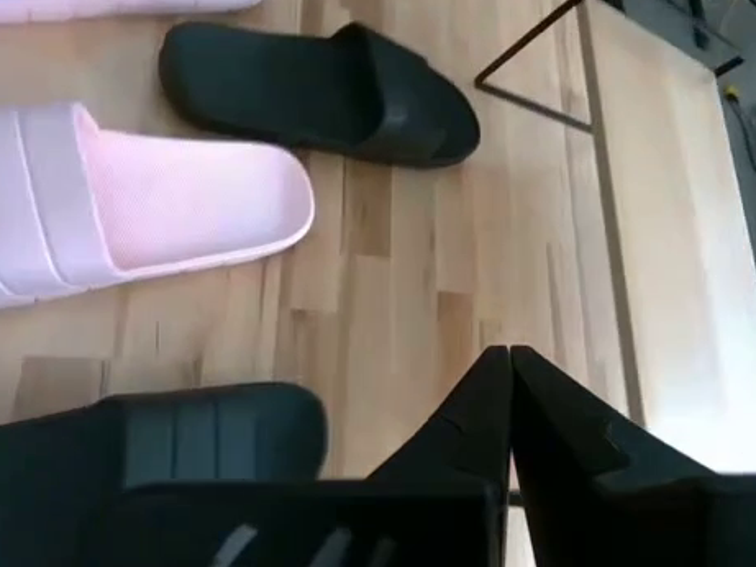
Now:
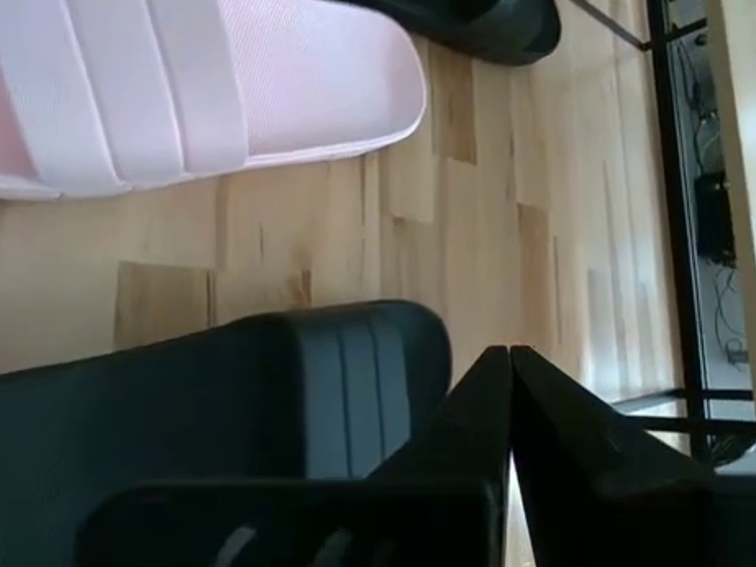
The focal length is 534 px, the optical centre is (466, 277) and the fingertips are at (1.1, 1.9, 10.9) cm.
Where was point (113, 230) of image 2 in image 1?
[24, 331]
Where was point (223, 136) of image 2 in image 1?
[88, 258]
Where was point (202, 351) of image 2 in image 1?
[58, 428]
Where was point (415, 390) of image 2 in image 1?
[277, 464]
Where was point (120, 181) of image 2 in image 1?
[14, 295]
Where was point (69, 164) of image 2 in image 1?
out of view
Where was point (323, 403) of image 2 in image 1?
[148, 471]
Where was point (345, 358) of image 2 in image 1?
[178, 434]
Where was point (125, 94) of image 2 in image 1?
[7, 233]
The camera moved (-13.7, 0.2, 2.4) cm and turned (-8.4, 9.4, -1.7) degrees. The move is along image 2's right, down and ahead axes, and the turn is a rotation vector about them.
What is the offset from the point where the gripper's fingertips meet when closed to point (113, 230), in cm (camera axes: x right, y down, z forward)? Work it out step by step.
Match in image 1: (24, 331)
Lens distortion: small
With the camera's turn undone = (24, 331) rotated by (8.4, -9.4, 1.7) degrees = (-147, 238)
Disparity in x = -147 - 113 = -260 px
Pixels from centre = -147 - 466 = -613 px
Depth = (focal length * move right - pixels from centre * move ahead) / disparity = (534 * (-13.7) - (-613) * 2.4) / (-260) = (-7315.8 - (-1471.2)) / (-260) = -5844.6 / (-260) = 22.5 cm
Right of the camera = (x - centre x) * depth / focal length = (113 - 466) * 22.5 / 534 = -14.9 cm
Down from the camera = (y - centre y) * depth / focal length = (230 - 277) * 22.5 / 534 = -2.0 cm
From the fingertips = (right, down, depth) - fingertips = (-14.9, -2.0, 22.5) - (1.1, 1.9, 10.9) = (-16.0, -3.9, 11.6) cm
If I closed now, would that point be between the fingertips? no
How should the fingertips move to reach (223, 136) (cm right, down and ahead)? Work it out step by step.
Match in image 1: (88, 258)
Lens distortion: small
With the camera's turn undone = (88, 258) rotated by (8.4, -9.4, 1.7) degrees = (-70, 155)
Disparity in x = -70 - 223 = -293 px
Pixels from centre = -70 - 466 = -536 px
Depth = (focal length * move right - pixels from centre * move ahead) / disparity = (534 * (-13.7) - (-536) * 2.4) / (-293) = (-7315.8 - (-1286.4)) / (-293) = -6029.4 / (-293) = 20.6 cm
Right of the camera = (x - centre x) * depth / focal length = (223 - 466) * 20.6 / 534 = -9.4 cm
Down from the camera = (y - centre y) * depth / focal length = (136 - 277) * 20.6 / 534 = -5.4 cm
From the fingertips = (right, down, depth) - fingertips = (-9.4, -5.4, 20.6) - (1.1, 1.9, 10.9) = (-10.5, -7.3, 9.7) cm
If I closed now, would that point be between the fingertips? no
